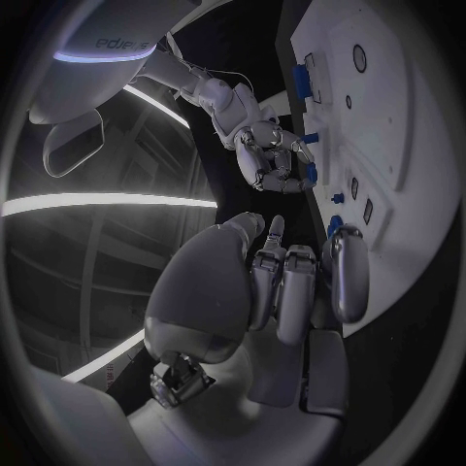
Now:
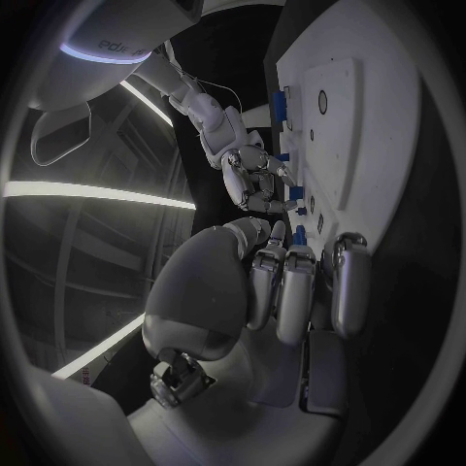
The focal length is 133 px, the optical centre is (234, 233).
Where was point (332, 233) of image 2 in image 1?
[386, 222]
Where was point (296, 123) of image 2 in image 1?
[324, 94]
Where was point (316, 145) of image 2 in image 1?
[355, 113]
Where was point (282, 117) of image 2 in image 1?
[305, 93]
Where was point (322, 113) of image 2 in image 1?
[361, 71]
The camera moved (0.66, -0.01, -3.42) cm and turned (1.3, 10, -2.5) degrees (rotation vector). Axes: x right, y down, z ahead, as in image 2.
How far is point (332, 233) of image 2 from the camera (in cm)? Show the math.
In image 1: (386, 222)
Lens distortion: too large to triangulate
Estimated depth ≈ 12.6 cm
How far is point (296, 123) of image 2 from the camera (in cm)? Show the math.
In image 1: (324, 94)
Lens distortion: too large to triangulate
Estimated depth ≈ 17.8 cm
